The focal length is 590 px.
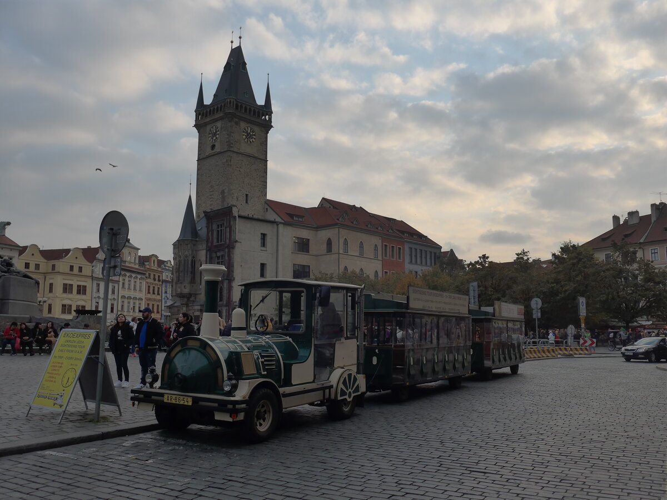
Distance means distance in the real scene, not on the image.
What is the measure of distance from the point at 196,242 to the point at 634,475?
217 ft

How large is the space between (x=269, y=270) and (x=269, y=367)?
5978 centimetres

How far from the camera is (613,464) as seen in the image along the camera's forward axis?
7098 millimetres

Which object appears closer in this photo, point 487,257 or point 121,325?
point 121,325

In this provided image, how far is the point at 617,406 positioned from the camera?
12367mm

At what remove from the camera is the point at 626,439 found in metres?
8.65

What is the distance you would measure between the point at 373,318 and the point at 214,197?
5826 centimetres

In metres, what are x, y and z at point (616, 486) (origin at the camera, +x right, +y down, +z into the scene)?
(2.93, 2.46, 6.10)

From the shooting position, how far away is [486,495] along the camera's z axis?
5.77 meters

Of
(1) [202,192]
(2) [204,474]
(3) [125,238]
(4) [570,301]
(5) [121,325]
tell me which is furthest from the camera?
(1) [202,192]

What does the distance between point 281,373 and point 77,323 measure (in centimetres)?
2220

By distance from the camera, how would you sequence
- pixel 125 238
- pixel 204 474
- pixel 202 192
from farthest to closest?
pixel 202 192 → pixel 125 238 → pixel 204 474

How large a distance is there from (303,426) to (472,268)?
48479mm

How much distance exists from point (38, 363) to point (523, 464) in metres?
18.7

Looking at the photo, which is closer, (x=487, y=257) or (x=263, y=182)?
(x=487, y=257)

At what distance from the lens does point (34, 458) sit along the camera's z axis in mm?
7016

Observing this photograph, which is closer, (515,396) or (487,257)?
(515,396)

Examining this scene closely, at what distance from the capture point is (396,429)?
378 inches

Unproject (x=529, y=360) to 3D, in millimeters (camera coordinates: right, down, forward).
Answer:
(10464, 5876, 31297)

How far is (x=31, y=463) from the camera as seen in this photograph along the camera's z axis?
679 centimetres

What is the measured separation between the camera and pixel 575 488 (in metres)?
6.04

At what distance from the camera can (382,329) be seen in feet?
45.8

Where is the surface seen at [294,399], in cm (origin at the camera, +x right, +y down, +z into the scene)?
(-61, 232, 910)
